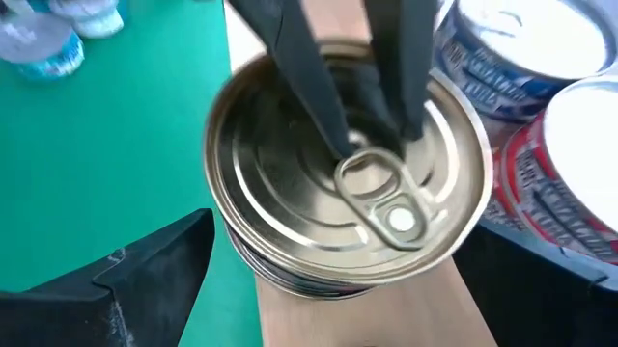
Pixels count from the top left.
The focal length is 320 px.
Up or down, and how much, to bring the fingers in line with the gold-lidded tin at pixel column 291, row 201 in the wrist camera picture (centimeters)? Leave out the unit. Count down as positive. -1.5
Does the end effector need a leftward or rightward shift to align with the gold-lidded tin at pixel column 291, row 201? left
